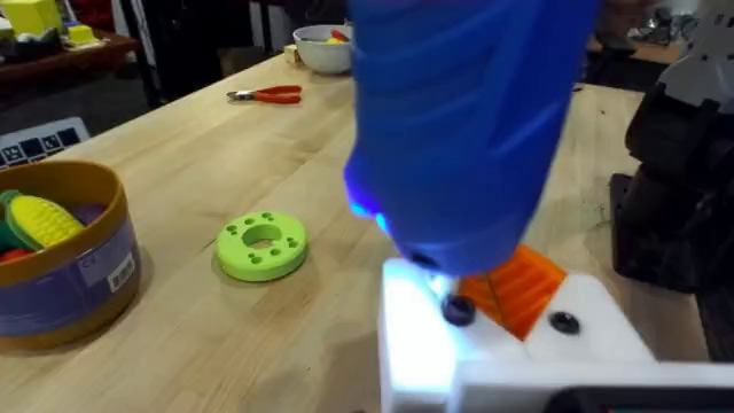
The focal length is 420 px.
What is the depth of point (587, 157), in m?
0.60
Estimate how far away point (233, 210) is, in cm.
48.0
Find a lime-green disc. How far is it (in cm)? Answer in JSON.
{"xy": [263, 243], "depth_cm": 42.7}
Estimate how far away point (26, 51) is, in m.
1.22
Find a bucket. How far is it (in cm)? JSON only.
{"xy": [57, 275], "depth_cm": 28.9}
